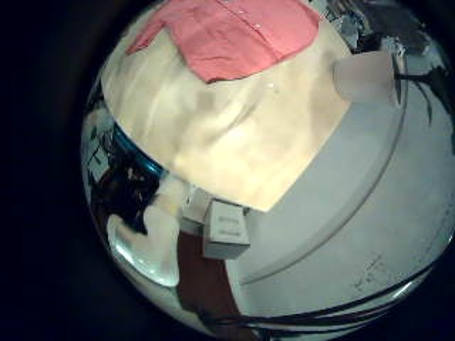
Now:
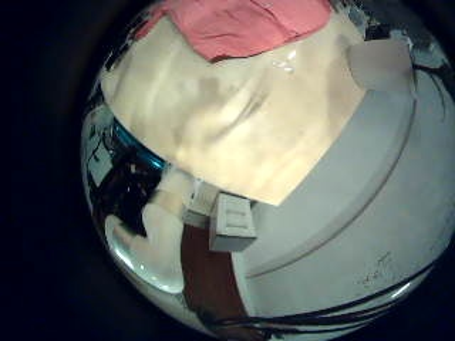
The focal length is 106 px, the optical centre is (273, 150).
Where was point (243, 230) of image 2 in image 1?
[237, 238]
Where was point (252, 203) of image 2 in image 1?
[245, 211]
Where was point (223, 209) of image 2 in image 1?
[217, 216]
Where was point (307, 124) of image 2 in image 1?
[293, 136]
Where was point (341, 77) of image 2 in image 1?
[326, 92]
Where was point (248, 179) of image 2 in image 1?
[239, 187]
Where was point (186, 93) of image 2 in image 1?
[184, 108]
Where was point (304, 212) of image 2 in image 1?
[296, 219]
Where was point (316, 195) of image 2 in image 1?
[307, 202]
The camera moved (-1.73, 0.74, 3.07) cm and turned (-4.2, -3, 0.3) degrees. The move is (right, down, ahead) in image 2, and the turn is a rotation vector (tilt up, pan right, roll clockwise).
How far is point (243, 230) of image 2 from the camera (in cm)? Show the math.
Same point in image 1: (237, 238)
Lens distortion: too large to triangulate
Estimated depth ≈ 82.0 cm
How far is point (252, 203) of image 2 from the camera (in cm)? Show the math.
Same point in image 1: (245, 211)
Lens distortion: too large to triangulate
Estimated depth ≈ 126.4 cm
